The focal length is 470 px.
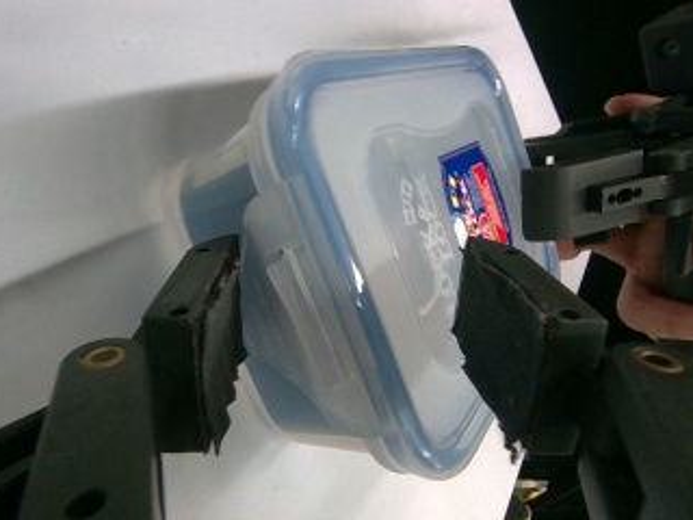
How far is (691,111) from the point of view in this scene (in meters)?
0.19

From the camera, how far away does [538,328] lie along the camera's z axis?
0.239 ft

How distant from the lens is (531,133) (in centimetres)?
36.6

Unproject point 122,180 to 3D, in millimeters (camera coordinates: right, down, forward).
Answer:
(-55, -19, 111)

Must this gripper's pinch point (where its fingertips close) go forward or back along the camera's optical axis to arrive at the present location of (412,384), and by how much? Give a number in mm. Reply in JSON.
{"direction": "back", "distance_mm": 21}

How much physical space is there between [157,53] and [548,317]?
4.71 inches

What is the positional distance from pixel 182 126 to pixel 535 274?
0.323 feet

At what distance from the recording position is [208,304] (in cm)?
7.3

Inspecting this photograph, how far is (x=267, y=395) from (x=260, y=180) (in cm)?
5.7

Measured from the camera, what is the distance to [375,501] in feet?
0.50

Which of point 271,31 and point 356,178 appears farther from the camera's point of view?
point 271,31

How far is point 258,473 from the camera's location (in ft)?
0.40

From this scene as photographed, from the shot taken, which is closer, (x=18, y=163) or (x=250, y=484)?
(x=18, y=163)

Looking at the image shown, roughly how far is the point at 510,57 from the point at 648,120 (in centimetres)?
19.4

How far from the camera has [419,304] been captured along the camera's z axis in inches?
3.90

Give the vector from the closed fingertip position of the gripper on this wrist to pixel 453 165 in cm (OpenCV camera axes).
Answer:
(2.8, -3.2, 1.2)

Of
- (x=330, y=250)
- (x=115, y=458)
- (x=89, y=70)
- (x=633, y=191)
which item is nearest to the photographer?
(x=115, y=458)

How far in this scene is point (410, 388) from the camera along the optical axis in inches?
3.65

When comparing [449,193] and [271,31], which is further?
[271,31]

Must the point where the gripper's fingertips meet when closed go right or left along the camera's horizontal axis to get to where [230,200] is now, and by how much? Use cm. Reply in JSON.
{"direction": "left", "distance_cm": 2.4}

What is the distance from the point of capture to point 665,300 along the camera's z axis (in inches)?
8.24

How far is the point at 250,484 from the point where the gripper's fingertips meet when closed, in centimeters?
5.6

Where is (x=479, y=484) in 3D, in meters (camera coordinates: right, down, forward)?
(0.055, 0.093, 0.200)

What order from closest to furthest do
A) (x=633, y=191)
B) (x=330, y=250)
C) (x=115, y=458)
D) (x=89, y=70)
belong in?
1. (x=115, y=458)
2. (x=330, y=250)
3. (x=89, y=70)
4. (x=633, y=191)

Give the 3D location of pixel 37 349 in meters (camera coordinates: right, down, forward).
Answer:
(-0.062, 0.018, 0.089)

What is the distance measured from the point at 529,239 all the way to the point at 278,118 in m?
0.10

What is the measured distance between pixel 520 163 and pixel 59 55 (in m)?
0.14
